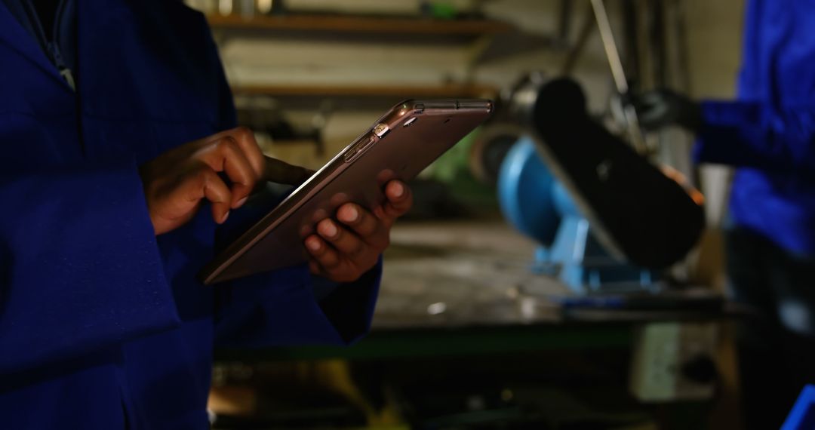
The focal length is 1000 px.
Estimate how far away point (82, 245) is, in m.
0.80
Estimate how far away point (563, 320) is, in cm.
125.2
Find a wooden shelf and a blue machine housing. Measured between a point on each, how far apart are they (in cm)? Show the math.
Wooden shelf: pixel (361, 24), depth ≈ 253.8 cm
Blue machine housing: pixel (560, 228), depth ≈ 150.8 cm
Difference in the image plane ≈ 60.9 cm
Depth difference = 253.8 − 150.8 = 103.0 cm
Distance = √(difference in the image plane² + depth difference²) = √(60.9² + 103.0²) = 119.7 cm
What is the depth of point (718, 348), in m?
1.30
